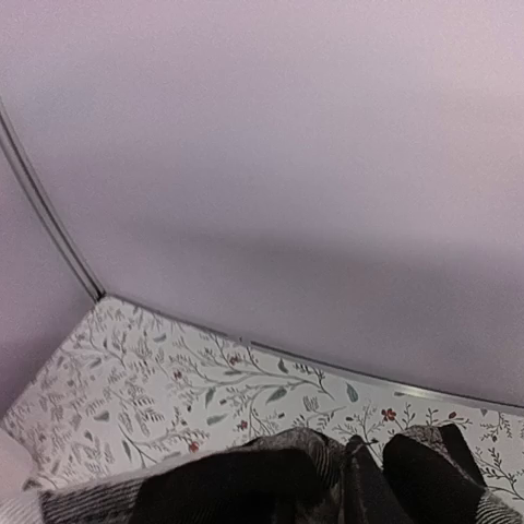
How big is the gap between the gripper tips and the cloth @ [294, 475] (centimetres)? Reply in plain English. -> The gap from the gripper tips to the cloth @ [294, 475] is around 2.5 centimetres.
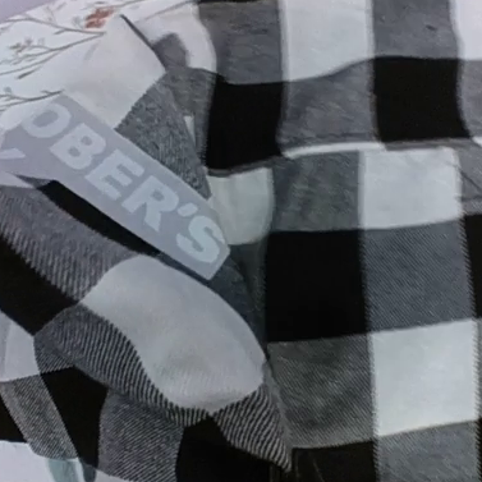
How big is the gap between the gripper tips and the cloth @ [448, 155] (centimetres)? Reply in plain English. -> The gap from the gripper tips to the cloth @ [448, 155] is around 12.9 centimetres.
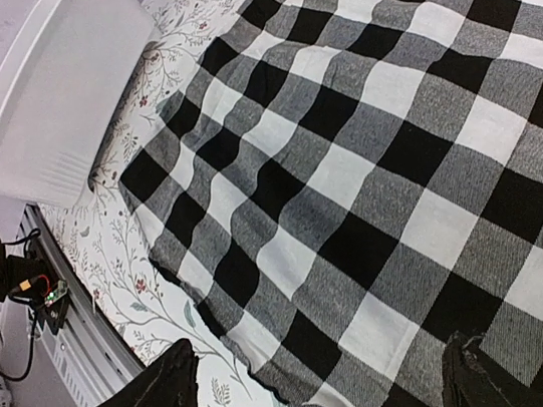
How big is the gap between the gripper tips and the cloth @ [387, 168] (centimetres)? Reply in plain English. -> The gap from the gripper tips to the cloth @ [387, 168] is around 15.8 centimetres.
